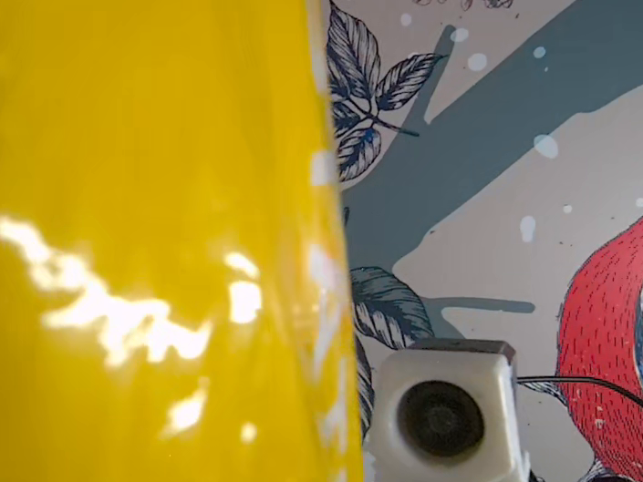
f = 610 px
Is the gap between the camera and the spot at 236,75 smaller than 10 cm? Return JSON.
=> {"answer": true}
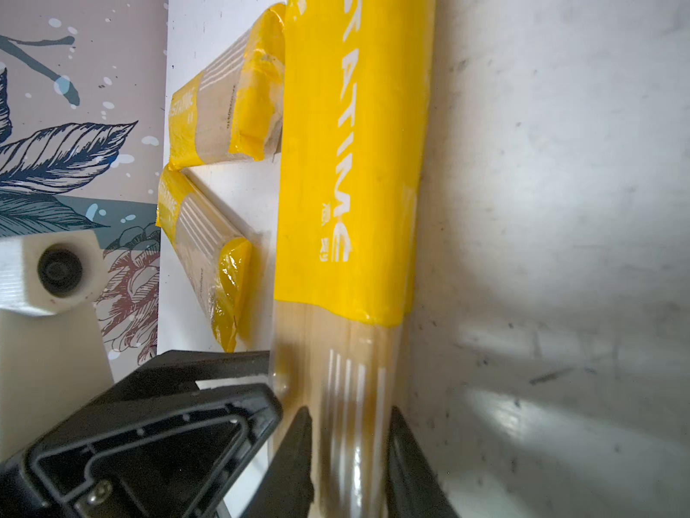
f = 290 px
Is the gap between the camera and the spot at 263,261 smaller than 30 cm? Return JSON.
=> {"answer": true}
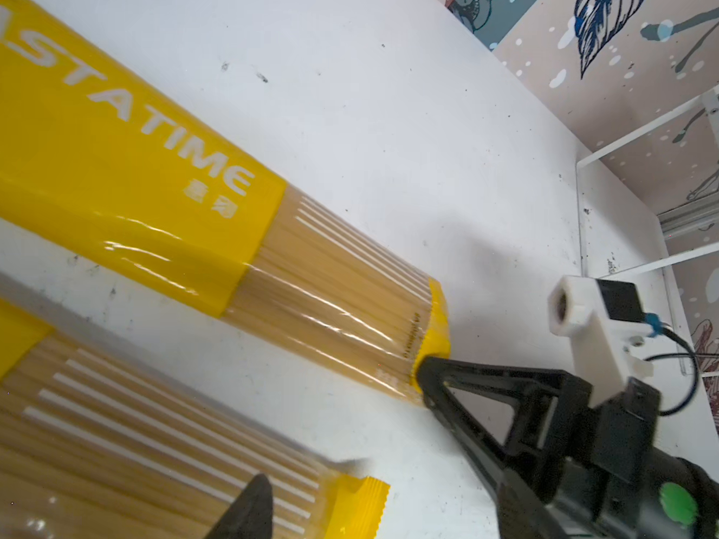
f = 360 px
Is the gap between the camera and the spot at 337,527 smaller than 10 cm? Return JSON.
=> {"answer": false}
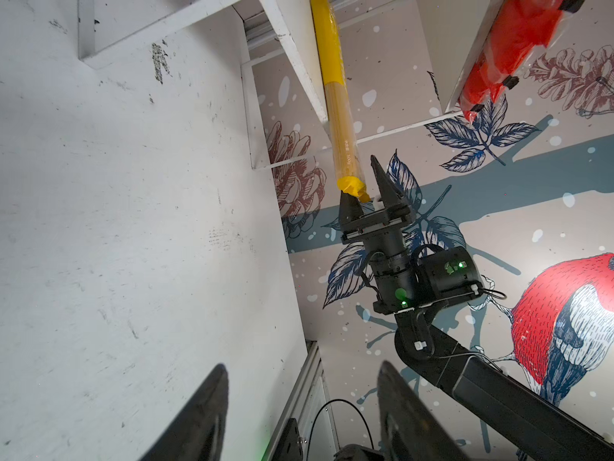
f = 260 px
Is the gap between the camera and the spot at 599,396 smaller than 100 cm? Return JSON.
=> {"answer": true}
